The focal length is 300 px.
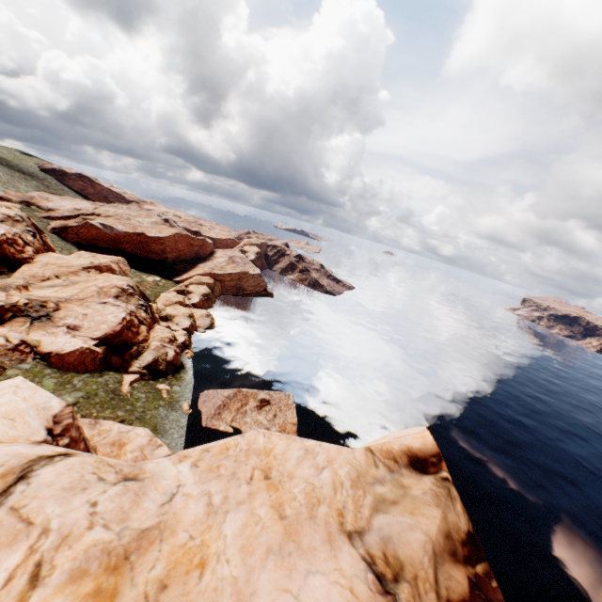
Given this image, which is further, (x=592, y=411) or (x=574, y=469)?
(x=592, y=411)

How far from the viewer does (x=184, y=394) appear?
4069 cm

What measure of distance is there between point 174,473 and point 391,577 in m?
7.00

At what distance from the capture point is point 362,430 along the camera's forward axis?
145ft

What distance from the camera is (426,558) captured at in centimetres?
936

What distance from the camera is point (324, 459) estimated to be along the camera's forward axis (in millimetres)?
11312

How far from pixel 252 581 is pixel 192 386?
3916 cm

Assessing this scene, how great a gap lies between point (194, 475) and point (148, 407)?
98.5 ft

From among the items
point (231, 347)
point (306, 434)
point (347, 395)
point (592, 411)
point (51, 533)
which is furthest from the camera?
point (592, 411)

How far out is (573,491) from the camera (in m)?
44.2

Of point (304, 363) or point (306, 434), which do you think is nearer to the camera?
point (306, 434)

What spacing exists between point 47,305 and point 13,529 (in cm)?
4256

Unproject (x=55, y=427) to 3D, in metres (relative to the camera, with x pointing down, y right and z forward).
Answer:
(5.16, -10.04, 12.28)

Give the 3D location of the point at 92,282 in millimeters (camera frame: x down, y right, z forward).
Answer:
(-2818, -32014, 46250)

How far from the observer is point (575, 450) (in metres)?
55.0

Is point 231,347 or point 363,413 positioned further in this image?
point 231,347

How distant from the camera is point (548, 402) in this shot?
237ft

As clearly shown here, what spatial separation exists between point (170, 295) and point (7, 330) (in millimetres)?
29247

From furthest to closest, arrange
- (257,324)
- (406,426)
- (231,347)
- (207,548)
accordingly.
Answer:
(257,324), (231,347), (406,426), (207,548)

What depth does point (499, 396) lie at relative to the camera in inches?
2667

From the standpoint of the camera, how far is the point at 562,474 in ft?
155

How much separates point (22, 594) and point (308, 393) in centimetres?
4522

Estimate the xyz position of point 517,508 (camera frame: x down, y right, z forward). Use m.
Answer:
(26.31, 27.51, 38.19)
